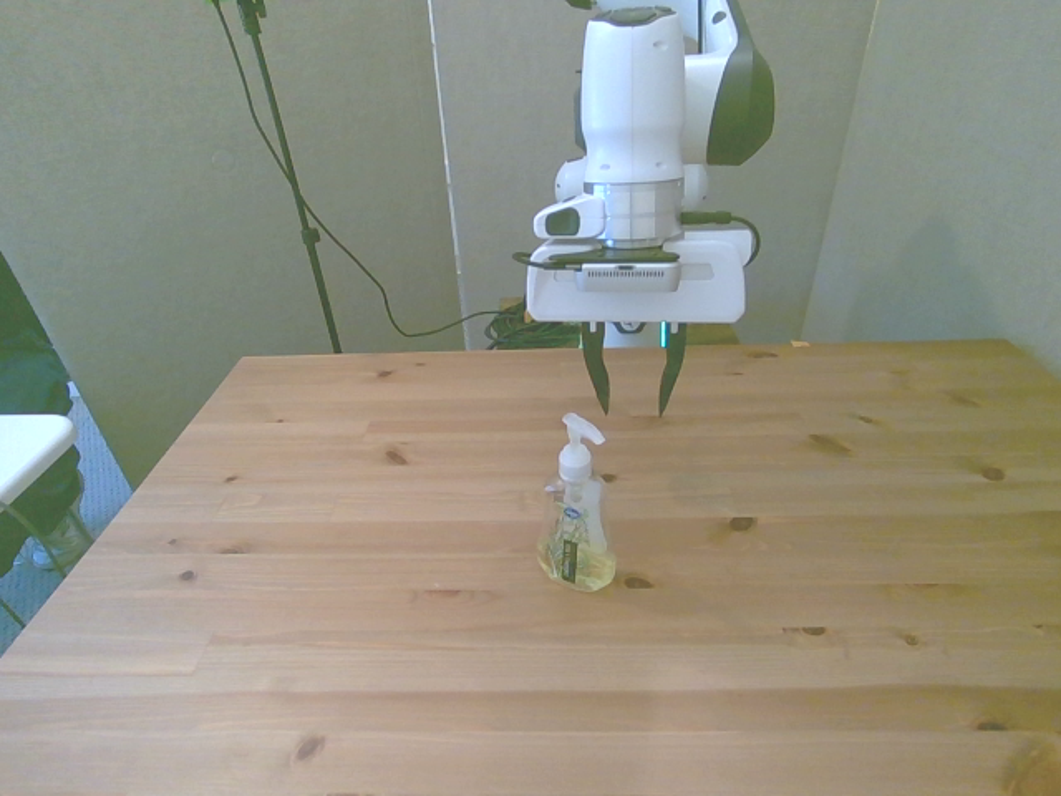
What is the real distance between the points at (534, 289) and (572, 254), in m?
0.05
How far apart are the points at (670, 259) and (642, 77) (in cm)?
14.7
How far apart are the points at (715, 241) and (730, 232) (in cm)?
1.9
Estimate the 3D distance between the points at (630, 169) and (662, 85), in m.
0.07
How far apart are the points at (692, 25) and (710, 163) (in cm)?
17.9
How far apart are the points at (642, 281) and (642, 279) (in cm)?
0.1
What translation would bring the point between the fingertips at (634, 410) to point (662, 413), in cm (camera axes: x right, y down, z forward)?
2.4, 0.3, -1.8
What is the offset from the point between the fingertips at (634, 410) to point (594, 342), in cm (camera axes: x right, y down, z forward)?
-4.2, -6.5, -3.0
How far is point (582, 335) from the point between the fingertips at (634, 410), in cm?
9.4
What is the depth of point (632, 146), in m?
0.52
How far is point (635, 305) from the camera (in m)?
0.59
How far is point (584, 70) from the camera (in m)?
0.52
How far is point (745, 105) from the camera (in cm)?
56.0
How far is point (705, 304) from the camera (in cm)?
57.3
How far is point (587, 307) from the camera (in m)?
0.60
